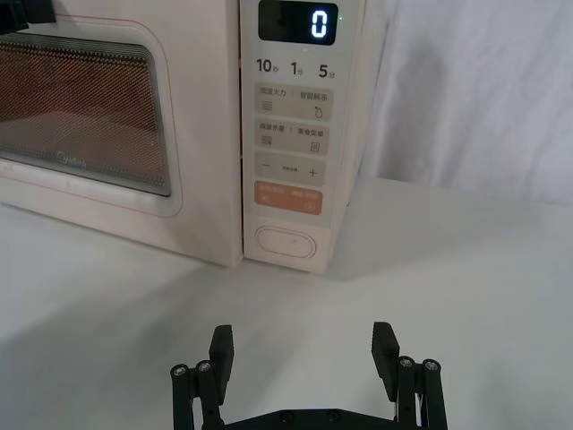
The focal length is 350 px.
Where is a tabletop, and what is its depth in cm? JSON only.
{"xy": [466, 270], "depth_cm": 36.7}
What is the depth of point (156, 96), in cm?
28.4
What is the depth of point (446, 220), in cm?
44.9
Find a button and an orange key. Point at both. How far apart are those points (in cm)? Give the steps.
Button: pixel (288, 243), depth ≈ 32.0 cm
Orange key: pixel (286, 198), depth ≈ 29.6 cm
Gap across the image ≈ 3.9 cm
Depth gap = 32.0 − 29.6 = 2.4 cm
Total distance = √(gap across the image² + depth gap²) = √(3.9² + 2.4²) = 4.6 cm
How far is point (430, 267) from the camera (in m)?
0.368
